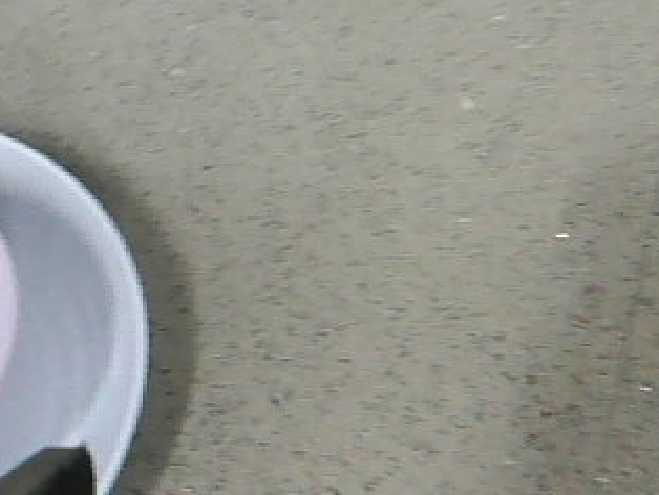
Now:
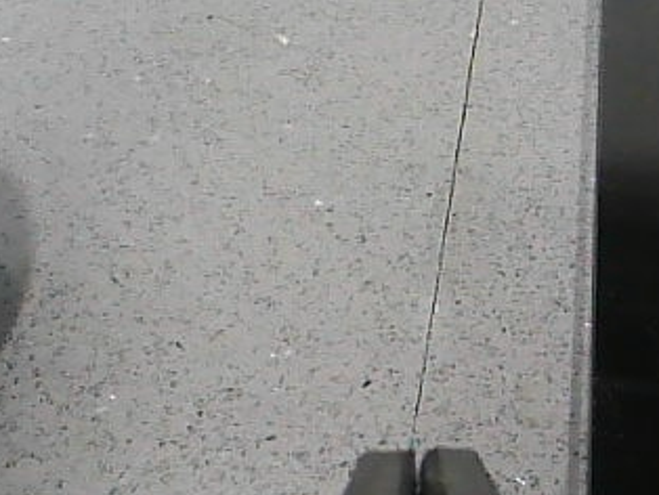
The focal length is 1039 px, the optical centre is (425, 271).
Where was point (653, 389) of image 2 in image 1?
out of view
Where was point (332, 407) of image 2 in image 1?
out of view
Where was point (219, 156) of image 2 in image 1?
[389, 251]
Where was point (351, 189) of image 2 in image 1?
[524, 313]
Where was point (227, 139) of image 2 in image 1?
[399, 230]
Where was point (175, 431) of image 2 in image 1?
out of view
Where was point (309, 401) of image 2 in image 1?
out of view
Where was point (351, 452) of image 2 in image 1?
out of view
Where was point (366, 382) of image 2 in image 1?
out of view
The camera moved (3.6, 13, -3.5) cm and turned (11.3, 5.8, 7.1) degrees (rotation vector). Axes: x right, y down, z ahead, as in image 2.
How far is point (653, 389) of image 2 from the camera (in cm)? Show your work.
In image 1: out of view, so can't triangulate
Depth ≈ 37.3 cm
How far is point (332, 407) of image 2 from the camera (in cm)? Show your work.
In image 1: out of view, so can't triangulate
Depth ≈ 36.8 cm
